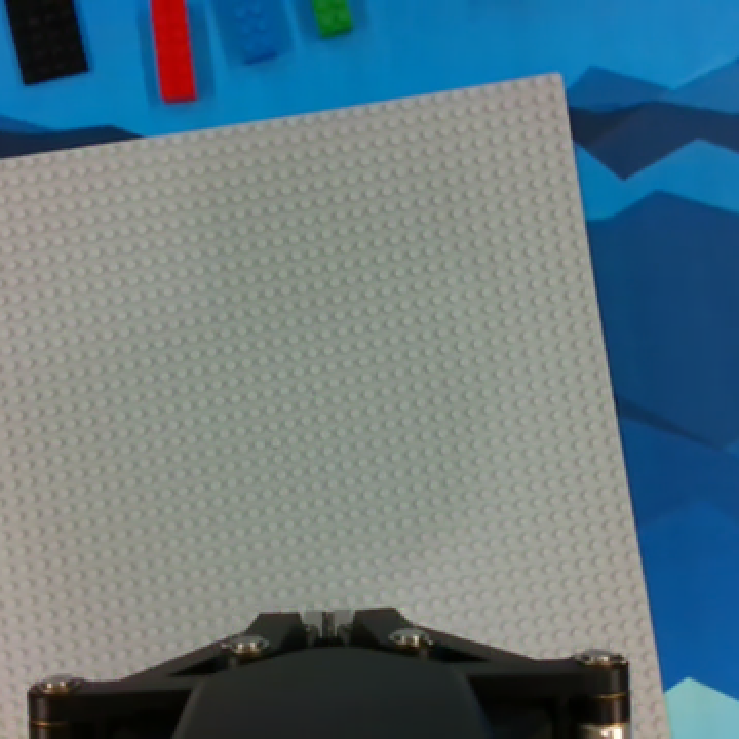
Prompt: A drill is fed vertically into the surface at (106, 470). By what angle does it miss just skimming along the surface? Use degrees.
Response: Approx. 90 degrees

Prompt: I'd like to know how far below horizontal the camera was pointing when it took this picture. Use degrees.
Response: Approx. 87 degrees

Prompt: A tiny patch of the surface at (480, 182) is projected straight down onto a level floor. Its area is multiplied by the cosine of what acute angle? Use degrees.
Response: Approx. 1 degree

